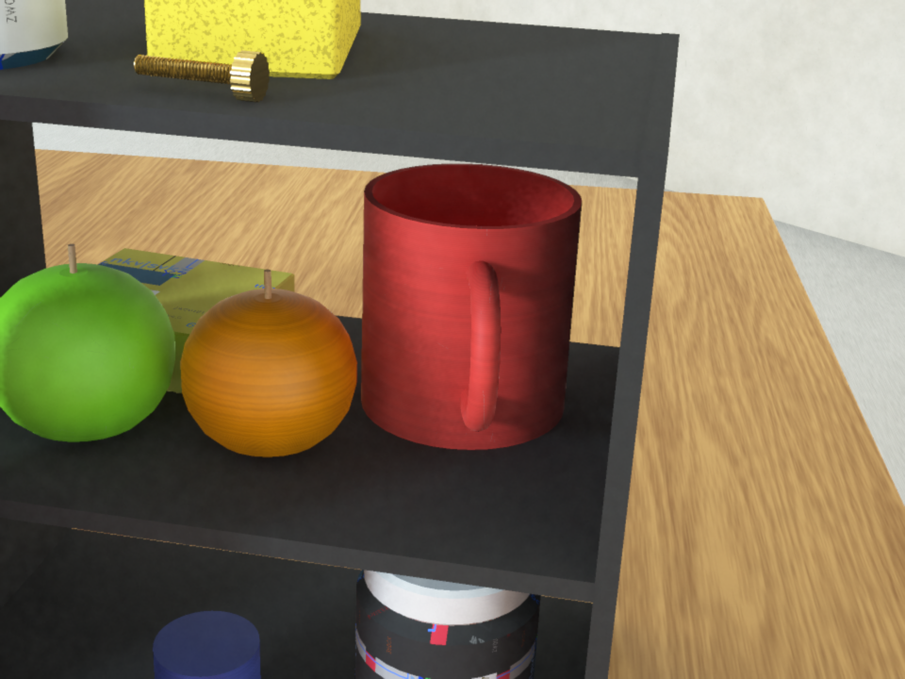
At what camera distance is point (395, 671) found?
1.487ft

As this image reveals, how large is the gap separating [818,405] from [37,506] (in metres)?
0.574

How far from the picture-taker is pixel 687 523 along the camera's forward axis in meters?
0.693

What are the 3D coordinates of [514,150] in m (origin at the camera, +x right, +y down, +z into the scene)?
(0.017, -0.051, 0.336)

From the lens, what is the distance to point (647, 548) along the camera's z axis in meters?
0.669

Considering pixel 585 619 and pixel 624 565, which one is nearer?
pixel 585 619

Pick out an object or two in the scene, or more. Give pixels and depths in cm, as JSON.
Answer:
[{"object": "mug", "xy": [436, 306], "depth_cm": 43.9}]

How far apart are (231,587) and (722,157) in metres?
3.152

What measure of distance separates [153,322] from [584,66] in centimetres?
17.6

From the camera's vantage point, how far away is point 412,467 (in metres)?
0.447

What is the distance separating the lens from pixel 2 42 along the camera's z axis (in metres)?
0.379

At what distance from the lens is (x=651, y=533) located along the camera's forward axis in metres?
0.682

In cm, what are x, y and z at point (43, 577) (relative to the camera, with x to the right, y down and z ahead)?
(-20.1, 11.7, 60.8)

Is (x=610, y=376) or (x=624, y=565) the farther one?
(x=624, y=565)

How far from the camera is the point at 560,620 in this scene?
595mm

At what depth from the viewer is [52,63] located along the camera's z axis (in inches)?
15.68

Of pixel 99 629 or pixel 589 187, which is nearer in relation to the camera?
pixel 99 629

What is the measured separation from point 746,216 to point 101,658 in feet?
2.749
